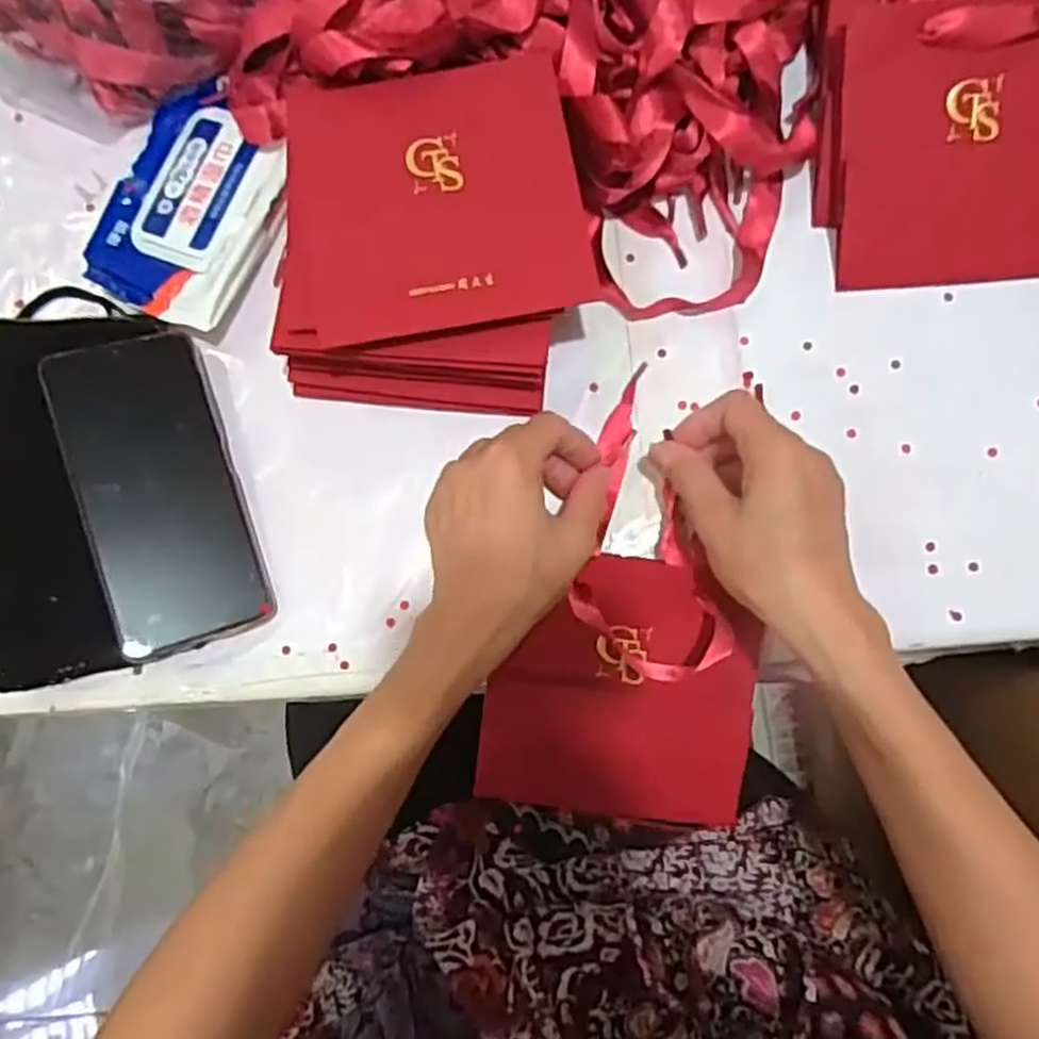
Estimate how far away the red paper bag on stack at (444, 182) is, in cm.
40.7
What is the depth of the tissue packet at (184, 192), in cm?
46.0
